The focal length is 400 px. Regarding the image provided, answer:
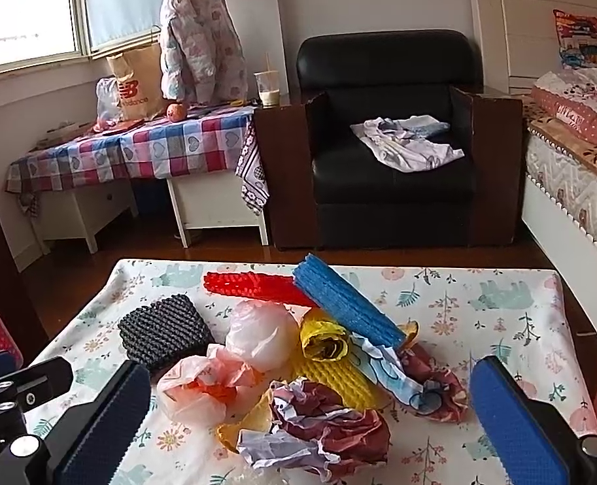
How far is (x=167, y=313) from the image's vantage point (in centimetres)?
38.3

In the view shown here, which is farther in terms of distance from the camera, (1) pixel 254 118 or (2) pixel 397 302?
(1) pixel 254 118

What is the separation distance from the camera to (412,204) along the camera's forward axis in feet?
4.337

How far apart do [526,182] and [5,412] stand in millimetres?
1476

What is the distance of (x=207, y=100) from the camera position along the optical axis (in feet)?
5.838

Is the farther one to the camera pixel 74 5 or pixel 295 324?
pixel 74 5

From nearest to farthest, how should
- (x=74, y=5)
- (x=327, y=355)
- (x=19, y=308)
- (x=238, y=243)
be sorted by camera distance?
1. (x=327, y=355)
2. (x=19, y=308)
3. (x=238, y=243)
4. (x=74, y=5)

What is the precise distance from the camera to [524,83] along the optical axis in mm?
1547

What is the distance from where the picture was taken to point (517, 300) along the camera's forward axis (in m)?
0.345

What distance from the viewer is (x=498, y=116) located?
114.6 cm

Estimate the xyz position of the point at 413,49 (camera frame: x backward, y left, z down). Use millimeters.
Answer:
(-1595, -506, -861)

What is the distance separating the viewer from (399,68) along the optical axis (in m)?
1.613

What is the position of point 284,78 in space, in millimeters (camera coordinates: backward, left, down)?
(-1826, 69, -786)

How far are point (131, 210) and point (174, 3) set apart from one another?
1.144m

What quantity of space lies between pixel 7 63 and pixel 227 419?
2.221 metres

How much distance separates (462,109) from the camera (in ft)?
4.269

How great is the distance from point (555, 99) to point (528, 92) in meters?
0.594

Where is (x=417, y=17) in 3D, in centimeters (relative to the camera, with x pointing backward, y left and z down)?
(-165.8, -56.3, -108.4)

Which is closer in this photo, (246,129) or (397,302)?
(397,302)

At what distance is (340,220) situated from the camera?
1406mm

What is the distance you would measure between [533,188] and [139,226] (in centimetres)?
179.5

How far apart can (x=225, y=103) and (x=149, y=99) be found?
358mm

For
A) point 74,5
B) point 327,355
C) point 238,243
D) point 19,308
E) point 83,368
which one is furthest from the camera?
point 74,5
